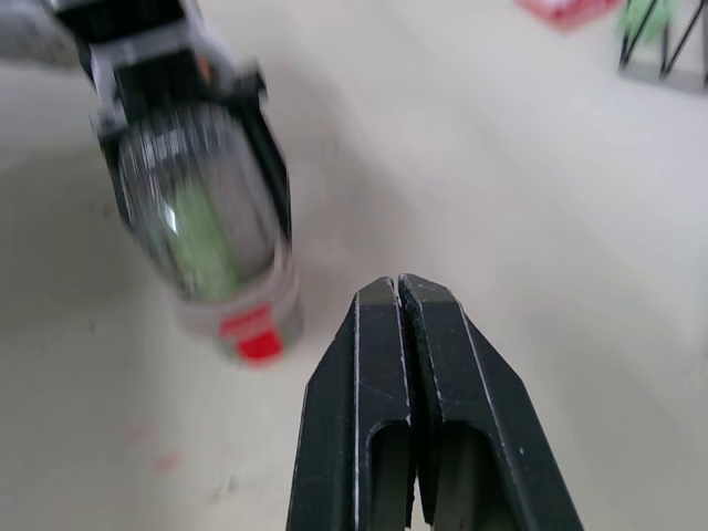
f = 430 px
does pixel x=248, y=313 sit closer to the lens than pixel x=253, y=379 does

Yep.

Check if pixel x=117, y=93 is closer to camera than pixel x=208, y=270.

Nope.

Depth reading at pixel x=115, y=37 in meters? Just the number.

0.175

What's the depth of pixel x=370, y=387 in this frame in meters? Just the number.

0.062

